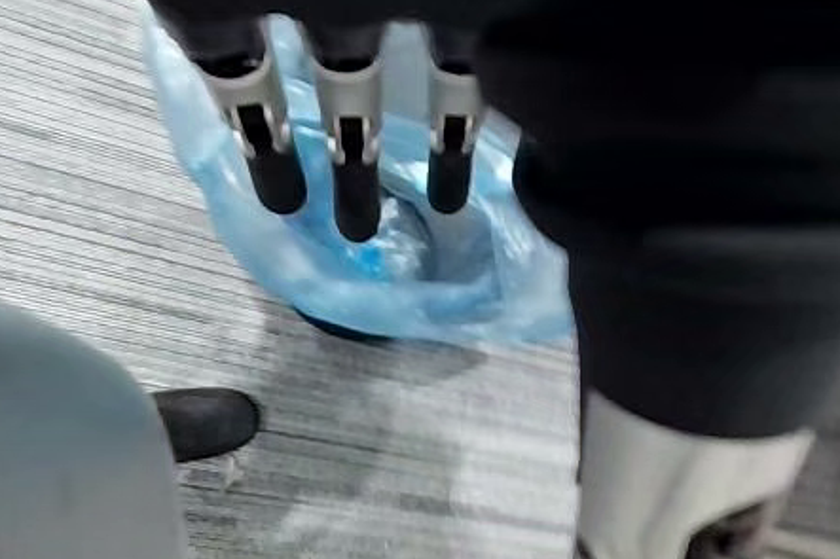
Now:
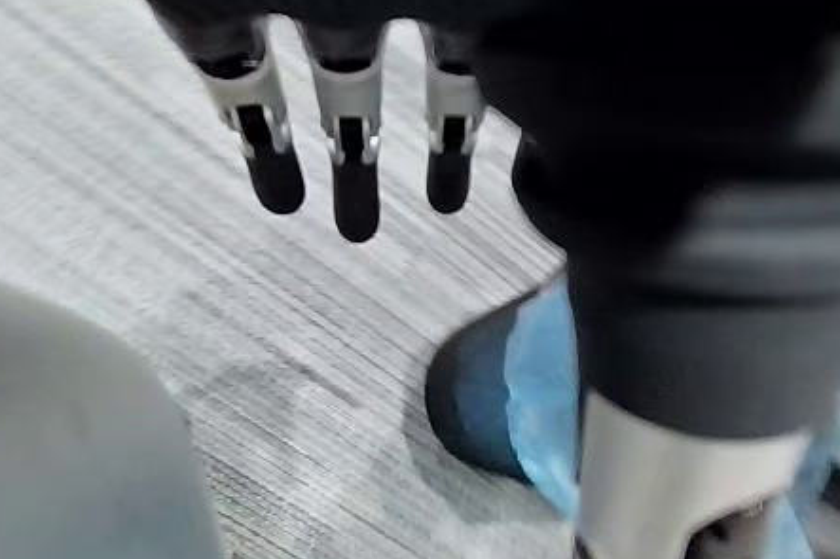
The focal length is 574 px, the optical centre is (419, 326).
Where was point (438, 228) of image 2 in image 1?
hidden
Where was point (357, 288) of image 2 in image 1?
[162, 193]
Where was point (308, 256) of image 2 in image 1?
[91, 176]
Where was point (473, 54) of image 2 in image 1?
on the gripper
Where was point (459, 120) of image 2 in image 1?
on the gripper
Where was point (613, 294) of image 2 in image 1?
on the gripper
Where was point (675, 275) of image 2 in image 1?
on the gripper
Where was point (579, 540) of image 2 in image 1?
on the gripper
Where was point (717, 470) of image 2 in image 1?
on the gripper
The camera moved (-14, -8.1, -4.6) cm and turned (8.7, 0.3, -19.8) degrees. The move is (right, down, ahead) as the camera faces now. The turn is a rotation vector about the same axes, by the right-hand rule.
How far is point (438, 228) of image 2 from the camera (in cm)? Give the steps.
Match in image 1: hidden, so can't triangulate
Estimated depth ≈ 66.8 cm
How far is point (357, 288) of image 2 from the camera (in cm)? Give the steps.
Match in image 1: (162, 193)
Lens distortion: small
With the camera's turn undone = (162, 193) rotated by (-8.7, -0.3, 19.8) degrees = (211, 204)
Parallax in x = 211 - 357 = -146 px
Pixels from centre = 211 - 419 = -208 px
Depth = (focal length · move right - pixels from centre · move ahead) / parallax = (574 · (-14) - (-208) · (-4.6)) / (-146) = (-8036 - 956.8) / (-146) = -8992.8 / (-146) = 61.6 cm
